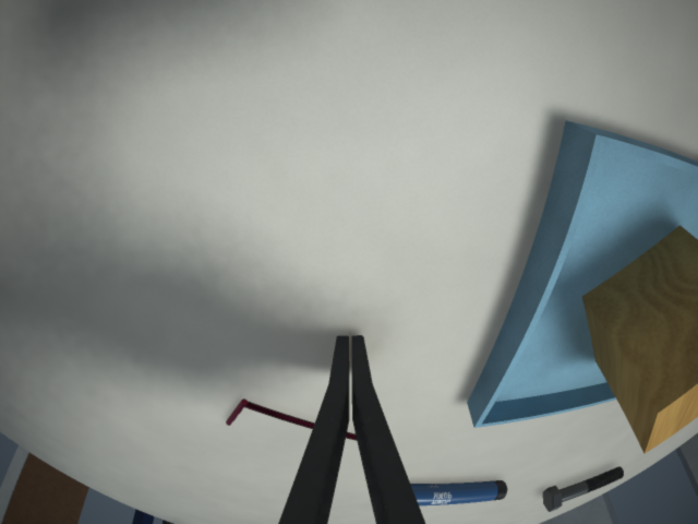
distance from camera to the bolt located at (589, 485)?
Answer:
It's roughly 24.7 cm from the lens.
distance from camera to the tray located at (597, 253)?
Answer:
It's roughly 9.4 cm from the lens.
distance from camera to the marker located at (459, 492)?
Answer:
It's roughly 19.7 cm from the lens.
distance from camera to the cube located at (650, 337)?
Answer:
It's roughly 7.6 cm from the lens.
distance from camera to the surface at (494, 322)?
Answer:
It's roughly 11.3 cm from the lens.
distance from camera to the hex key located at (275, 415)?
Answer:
It's roughly 13.9 cm from the lens.
